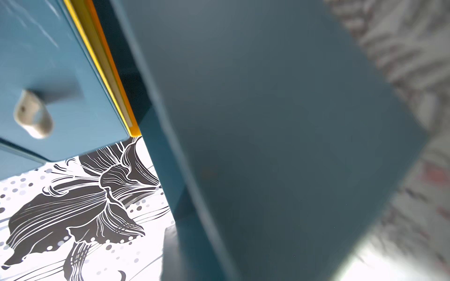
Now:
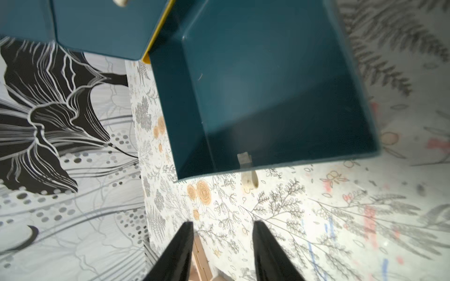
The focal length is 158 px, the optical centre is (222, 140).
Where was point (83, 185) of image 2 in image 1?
[148, 228]
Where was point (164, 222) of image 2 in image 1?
hidden
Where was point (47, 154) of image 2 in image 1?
[117, 209]
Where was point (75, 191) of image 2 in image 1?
[143, 235]
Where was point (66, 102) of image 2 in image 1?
[120, 163]
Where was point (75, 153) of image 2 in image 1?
[136, 202]
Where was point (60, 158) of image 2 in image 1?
[127, 210]
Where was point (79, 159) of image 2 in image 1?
[140, 207]
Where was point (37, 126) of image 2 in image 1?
[106, 189]
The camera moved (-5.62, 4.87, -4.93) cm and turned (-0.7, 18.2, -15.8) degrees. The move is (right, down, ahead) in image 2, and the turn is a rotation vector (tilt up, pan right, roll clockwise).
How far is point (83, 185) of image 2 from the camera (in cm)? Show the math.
Same point in image 1: (148, 228)
Lens distortion: small, but non-square pixels can throw off triangulation
Depth by eye: about 48.1 cm
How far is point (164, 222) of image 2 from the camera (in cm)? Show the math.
Same point in image 1: hidden, so can't triangulate
Depth by eye: about 41.6 cm
